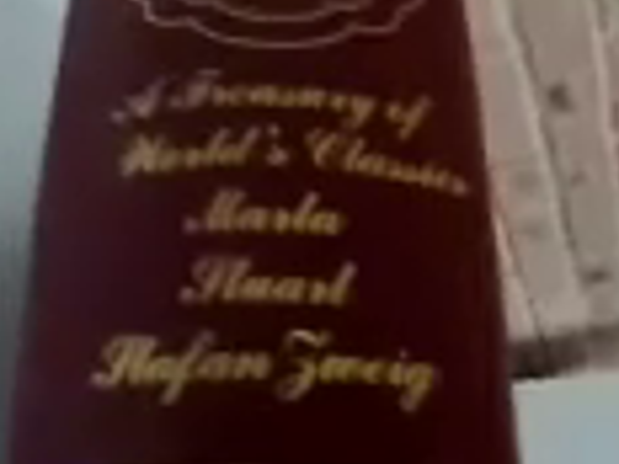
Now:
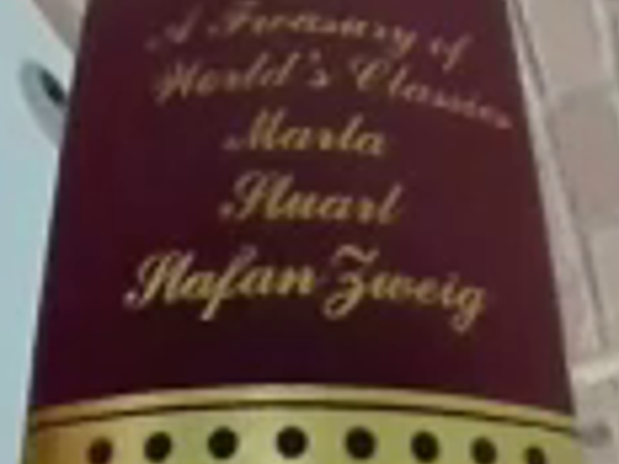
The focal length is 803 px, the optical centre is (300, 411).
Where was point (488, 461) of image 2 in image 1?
moved
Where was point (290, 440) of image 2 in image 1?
moved
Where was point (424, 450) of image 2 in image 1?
moved
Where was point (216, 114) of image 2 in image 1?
moved
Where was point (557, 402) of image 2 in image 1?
moved
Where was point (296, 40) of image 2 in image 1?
moved
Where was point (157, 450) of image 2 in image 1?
moved
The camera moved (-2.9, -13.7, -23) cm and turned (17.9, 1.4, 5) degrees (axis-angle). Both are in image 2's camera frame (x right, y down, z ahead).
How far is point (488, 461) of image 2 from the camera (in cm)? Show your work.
Same point in image 1: it moved, so can't triangulate
Estimated depth ≈ 8.3 cm
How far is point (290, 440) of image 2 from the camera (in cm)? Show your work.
Same point in image 1: it moved, so can't triangulate
Estimated depth ≈ 7.9 cm
